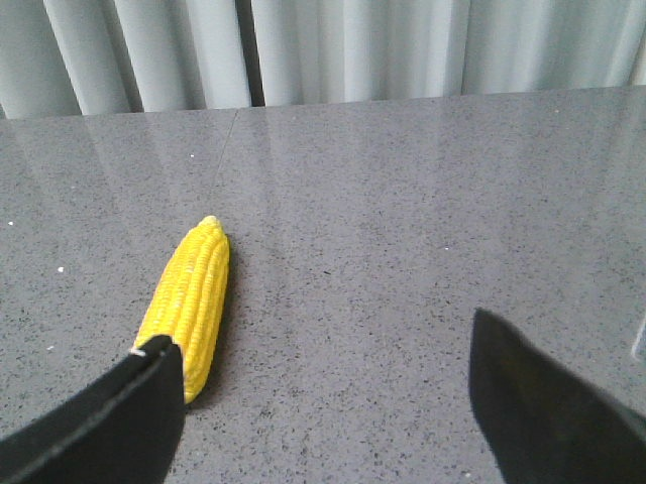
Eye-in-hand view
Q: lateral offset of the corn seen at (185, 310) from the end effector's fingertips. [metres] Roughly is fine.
left 0.09
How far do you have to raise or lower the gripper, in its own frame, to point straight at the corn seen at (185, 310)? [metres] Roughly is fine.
down 0.09
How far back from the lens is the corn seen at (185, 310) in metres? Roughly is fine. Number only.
0.32
